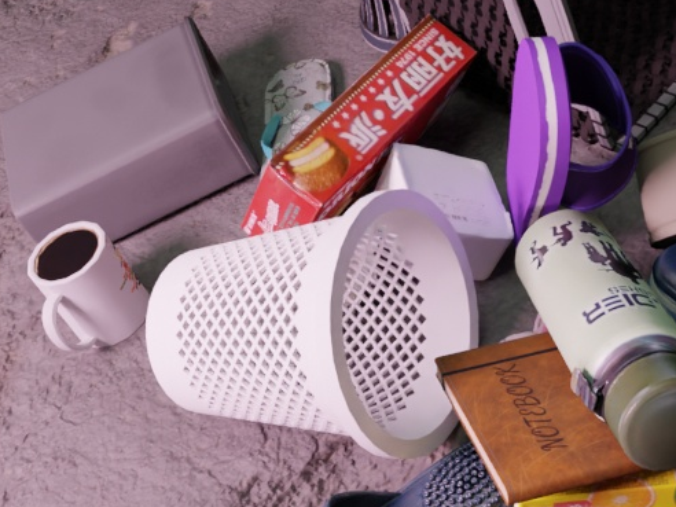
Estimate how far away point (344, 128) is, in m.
1.072
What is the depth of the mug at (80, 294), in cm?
112.4
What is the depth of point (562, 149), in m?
0.907
